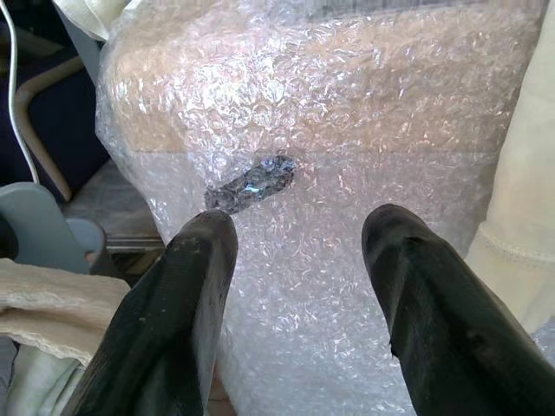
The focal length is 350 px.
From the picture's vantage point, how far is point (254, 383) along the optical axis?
0.940 ft

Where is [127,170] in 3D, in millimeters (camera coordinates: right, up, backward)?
(-98, 23, -226)

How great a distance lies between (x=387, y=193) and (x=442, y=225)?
3.2 centimetres

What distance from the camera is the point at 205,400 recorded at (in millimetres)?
71

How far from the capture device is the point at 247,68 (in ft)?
0.51

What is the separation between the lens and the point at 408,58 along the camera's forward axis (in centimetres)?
13.5

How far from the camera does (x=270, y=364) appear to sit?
260 millimetres

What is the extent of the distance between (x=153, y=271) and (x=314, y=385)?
222 millimetres

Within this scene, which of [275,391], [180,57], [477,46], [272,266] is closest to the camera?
[477,46]

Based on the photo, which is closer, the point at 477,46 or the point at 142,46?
the point at 477,46

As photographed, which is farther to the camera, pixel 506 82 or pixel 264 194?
pixel 264 194

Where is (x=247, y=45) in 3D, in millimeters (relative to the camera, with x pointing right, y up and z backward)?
(-14, 70, -154)

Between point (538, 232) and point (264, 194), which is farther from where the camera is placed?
point (264, 194)

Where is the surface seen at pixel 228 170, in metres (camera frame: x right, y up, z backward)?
(-0.026, 0.019, -0.181)

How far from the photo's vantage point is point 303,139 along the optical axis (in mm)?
163

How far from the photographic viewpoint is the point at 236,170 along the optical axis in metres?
0.18

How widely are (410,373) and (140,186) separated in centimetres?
20.0

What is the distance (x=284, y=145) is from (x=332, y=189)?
0.03 metres

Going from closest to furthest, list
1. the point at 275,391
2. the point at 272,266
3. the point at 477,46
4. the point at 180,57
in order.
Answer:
the point at 477,46, the point at 180,57, the point at 272,266, the point at 275,391

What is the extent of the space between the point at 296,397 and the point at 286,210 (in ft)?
0.56

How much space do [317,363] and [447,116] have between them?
17.5 cm

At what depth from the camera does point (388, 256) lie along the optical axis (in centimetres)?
8.3

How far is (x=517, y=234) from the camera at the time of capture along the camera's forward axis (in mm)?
140
